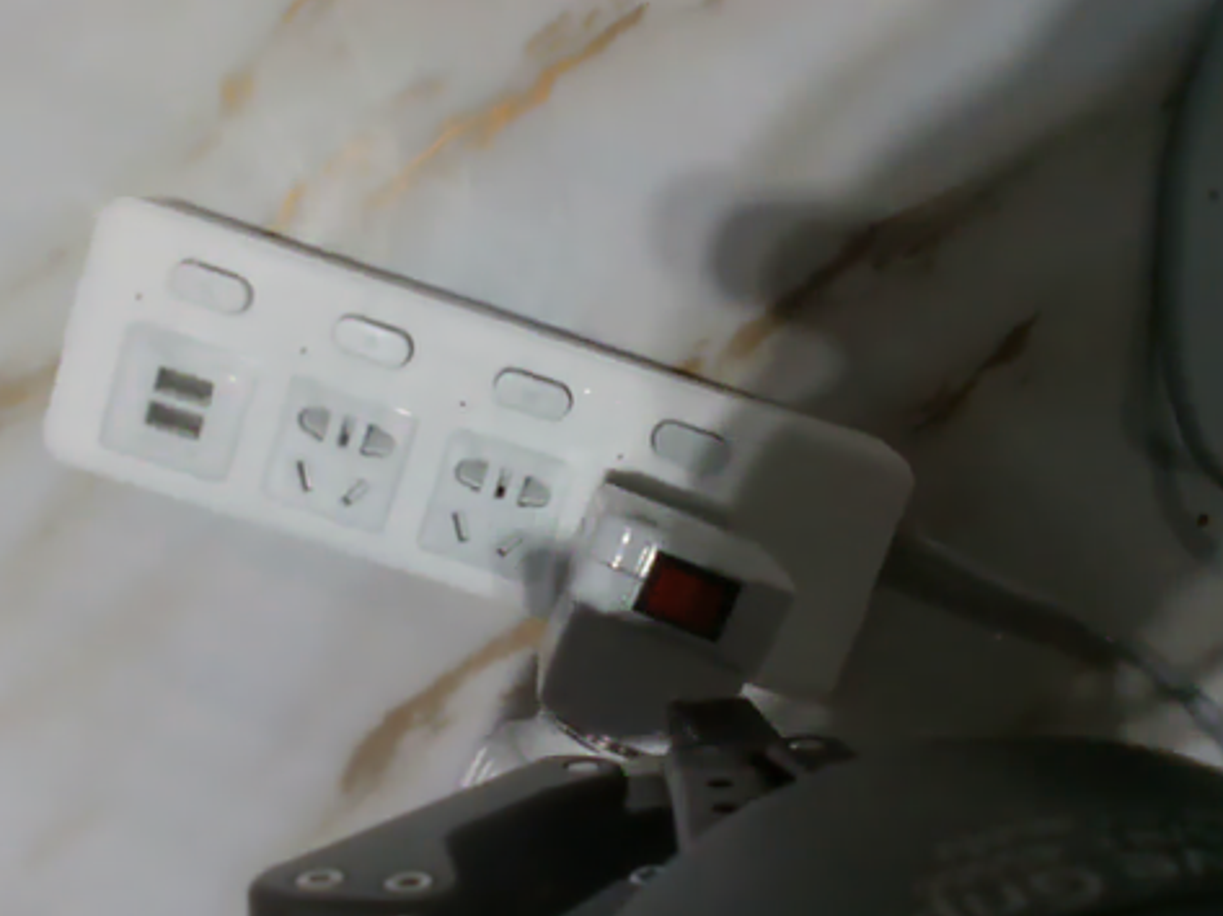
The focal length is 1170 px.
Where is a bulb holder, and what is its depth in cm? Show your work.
Position in the image: (707, 599)
Opposite edges: (565, 595), (762, 667)
Apparent size = sqrt((762 - 565)**2 + (667 - 595)**2) = 210 px
Actual size ~ 4.3 cm
Distance from the camera = focal length * actual size / apparent size = 1170 * 4.3 / 210 = 24.0 cm
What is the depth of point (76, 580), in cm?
33.4
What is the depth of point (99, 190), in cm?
31.8
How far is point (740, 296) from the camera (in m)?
0.32
